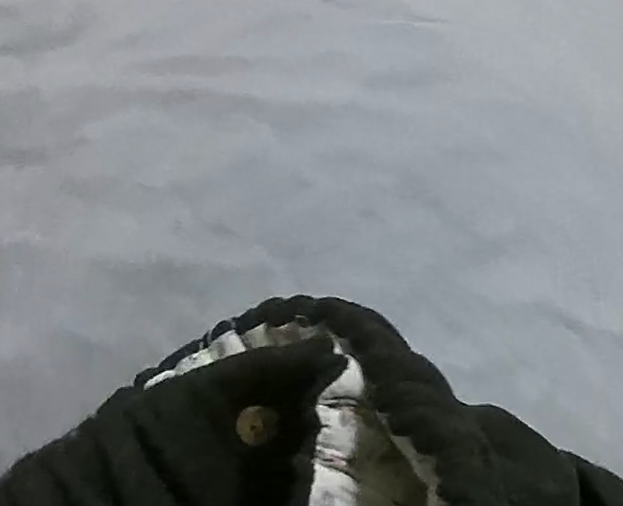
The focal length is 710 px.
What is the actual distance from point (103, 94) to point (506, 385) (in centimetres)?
20.1

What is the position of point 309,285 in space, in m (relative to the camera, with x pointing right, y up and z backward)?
(-0.001, -0.012, -0.258)

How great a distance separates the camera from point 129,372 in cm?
20.0

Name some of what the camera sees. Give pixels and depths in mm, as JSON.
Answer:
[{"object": "black garment", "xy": [198, 500], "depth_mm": 135}, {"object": "bed", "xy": [331, 138], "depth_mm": 329}]

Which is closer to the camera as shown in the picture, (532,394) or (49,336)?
(49,336)

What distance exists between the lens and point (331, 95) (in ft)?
1.17

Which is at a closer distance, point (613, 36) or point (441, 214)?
point (441, 214)

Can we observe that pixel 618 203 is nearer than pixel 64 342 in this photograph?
No

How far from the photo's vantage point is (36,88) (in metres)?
0.26

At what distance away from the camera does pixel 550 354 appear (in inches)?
11.79

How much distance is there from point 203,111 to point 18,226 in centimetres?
10.7

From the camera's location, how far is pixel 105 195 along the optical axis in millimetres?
242

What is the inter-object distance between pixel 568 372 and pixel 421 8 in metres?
0.32

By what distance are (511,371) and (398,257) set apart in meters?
0.07

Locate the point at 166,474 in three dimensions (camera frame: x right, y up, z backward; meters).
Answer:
(-0.031, -0.044, -0.139)

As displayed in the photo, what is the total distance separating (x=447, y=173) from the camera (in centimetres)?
35.8

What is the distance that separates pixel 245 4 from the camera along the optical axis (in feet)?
1.26

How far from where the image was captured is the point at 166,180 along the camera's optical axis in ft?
0.85
